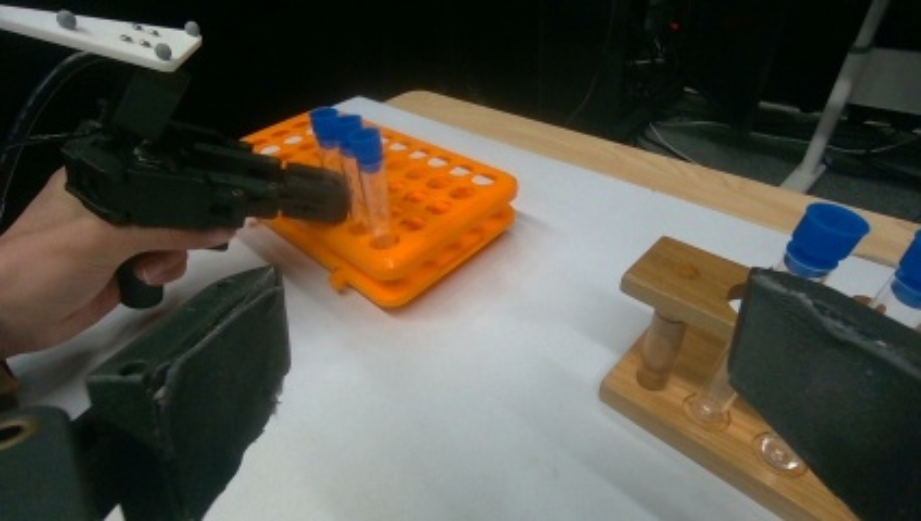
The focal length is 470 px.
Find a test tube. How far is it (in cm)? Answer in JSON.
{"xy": [366, 146], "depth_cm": 23.3}
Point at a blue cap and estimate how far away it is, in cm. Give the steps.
Pixel: (833, 229)
Endpoints: (809, 266), (844, 208)
Apparent size = sqrt((844 - 809)^2 + (266 - 208)^2) = 68 px
Real size ≈ 2.0 cm
Distance = focal length * real size / apparent size = 470 * 2.0 / 68 = 13.8 cm
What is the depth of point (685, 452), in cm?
21.2
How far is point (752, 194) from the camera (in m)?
0.402
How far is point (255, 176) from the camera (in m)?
0.283
